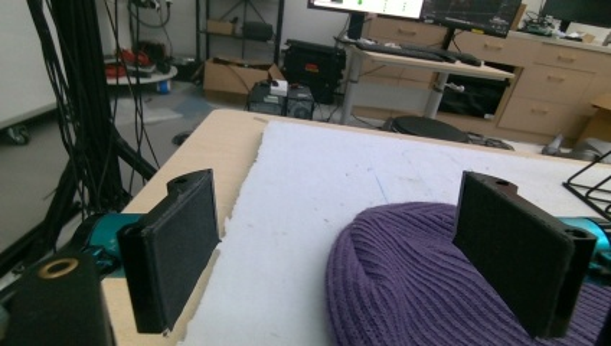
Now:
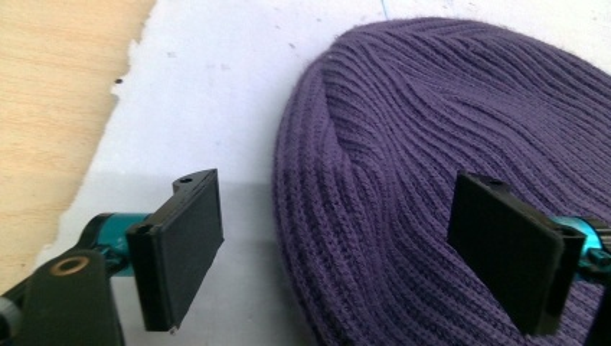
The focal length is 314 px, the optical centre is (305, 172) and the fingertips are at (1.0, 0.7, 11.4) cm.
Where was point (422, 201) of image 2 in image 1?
[425, 315]
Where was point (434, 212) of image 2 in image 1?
[435, 323]
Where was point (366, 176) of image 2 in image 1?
[385, 292]
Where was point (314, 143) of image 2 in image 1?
[351, 274]
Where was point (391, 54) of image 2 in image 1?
[392, 223]
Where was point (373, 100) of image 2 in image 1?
[384, 250]
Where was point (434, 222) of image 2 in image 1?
[436, 330]
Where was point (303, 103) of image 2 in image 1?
[341, 252]
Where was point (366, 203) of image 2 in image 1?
[388, 308]
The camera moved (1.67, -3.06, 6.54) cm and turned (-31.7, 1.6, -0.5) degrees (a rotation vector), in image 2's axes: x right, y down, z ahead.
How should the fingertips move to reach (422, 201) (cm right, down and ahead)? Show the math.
In image 1: (425, 315)
Lens distortion: small
With the camera's turn undone = (425, 315) rotated by (31.7, -1.6, 0.5) degrees = (405, 133)
Parallax in y = 133 - 201 = -68 px
Pixels from centre = 133 - 172 = -39 px
Depth = (focal length * move down - pixels from centre * move ahead) / parallax = (314 * (-3.06) - (-39) * 6.54) / (-68) = (-960.84 - (-255.06)) / (-68) = -705.78 / (-68) = 10.4 cm
Right of the camera = (x - centre x) * depth / focal length = (422 - 305) * 10.4 / 314 = 3.9 cm
Down from the camera = (y - centre y) * depth / focal length = (201 - 172) * 10.4 / 314 = 1.0 cm
From the fingertips = (right, down, depth) - fingertips = (3.9, 1.0, 10.4) - (1.0, 0.7, 11.4) = (2.9, 0.3, -1.0) cm
Is that point where the fingertips would close? maybe
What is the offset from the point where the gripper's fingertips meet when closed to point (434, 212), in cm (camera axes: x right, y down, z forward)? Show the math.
In image 1: (435, 323)
Lens distortion: small
With the camera's turn undone = (435, 323) rotated by (31.7, -1.6, 0.5) degrees = (413, 139)
Parallax in y = 139 - 212 = -73 px
Pixels from centre = 139 - 172 = -33 px
Depth = (focal length * move down - pixels from centre * move ahead) / parallax = (314 * (-3.06) - (-33) * 6.54) / (-73) = (-960.84 - (-215.82)) / (-73) = -745.02 / (-73) = 10.2 cm
Right of the camera = (x - centre x) * depth / focal length = (434 - 305) * 10.2 / 314 = 4.2 cm
Down from the camera = (y - centre y) * depth / focal length = (212 - 172) * 10.2 / 314 = 1.3 cm
From the fingertips = (right, down, depth) - fingertips = (4.2, 1.3, 10.2) - (1.0, 0.7, 11.4) = (3.2, 0.6, -1.2) cm
Is that point where the fingertips would close? maybe
